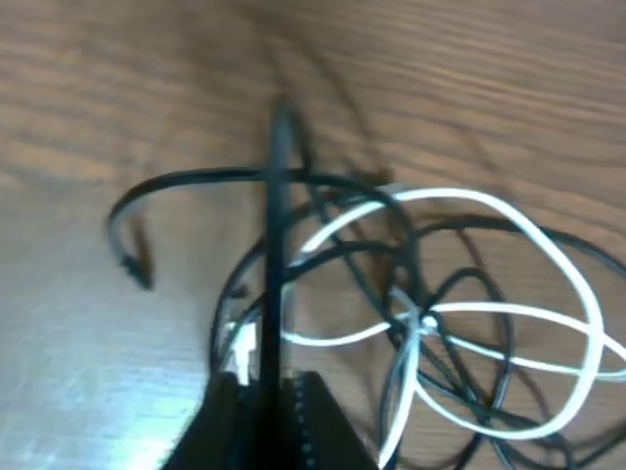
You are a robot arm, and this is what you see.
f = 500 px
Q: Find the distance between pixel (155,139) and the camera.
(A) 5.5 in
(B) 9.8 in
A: B
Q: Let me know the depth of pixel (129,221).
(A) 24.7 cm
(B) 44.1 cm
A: A
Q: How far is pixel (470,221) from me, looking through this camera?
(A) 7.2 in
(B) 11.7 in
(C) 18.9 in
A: B
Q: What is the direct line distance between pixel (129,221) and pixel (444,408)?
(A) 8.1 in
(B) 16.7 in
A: A
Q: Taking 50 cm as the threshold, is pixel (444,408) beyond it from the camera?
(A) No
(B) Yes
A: A
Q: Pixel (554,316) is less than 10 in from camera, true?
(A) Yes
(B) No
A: B
